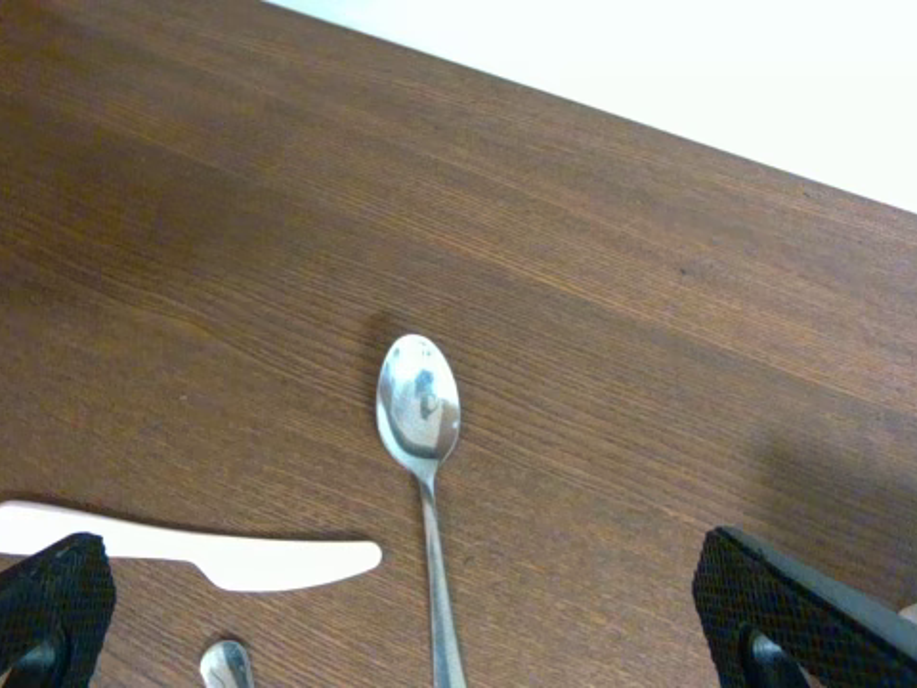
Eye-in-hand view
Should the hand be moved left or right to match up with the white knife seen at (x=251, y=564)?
Left!
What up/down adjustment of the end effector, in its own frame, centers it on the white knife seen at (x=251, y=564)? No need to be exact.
Move the gripper 5 inches down.
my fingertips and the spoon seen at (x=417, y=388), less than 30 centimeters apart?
Yes.
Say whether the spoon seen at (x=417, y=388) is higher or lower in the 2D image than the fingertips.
The spoon seen at (x=417, y=388) is higher in the 2D image.
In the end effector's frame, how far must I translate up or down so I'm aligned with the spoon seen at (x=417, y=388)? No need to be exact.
Go 3 inches down.
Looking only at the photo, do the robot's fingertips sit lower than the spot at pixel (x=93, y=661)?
No.
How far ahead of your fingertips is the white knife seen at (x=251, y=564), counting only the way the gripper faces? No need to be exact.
Estimated 5 inches.
